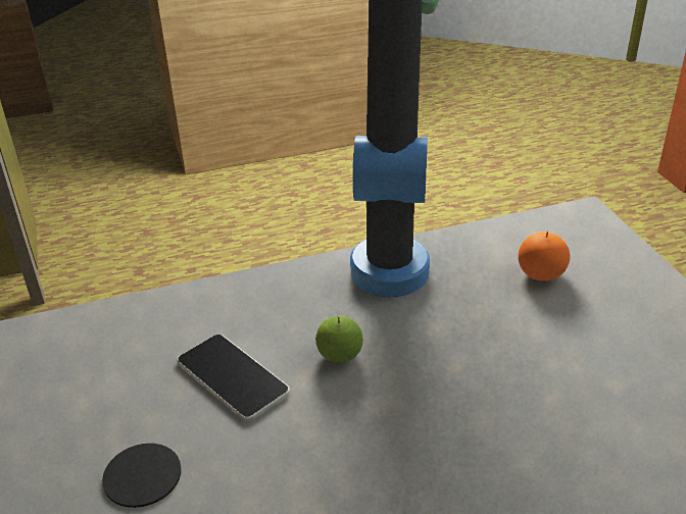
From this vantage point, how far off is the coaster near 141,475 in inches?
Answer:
37.2in.
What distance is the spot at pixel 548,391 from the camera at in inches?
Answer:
41.1in.
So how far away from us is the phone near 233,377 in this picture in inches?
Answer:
41.9in.
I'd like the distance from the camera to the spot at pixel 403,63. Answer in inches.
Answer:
42.0in.
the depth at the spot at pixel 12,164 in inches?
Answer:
89.2in.
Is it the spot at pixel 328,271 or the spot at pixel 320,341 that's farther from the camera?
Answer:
The spot at pixel 328,271.
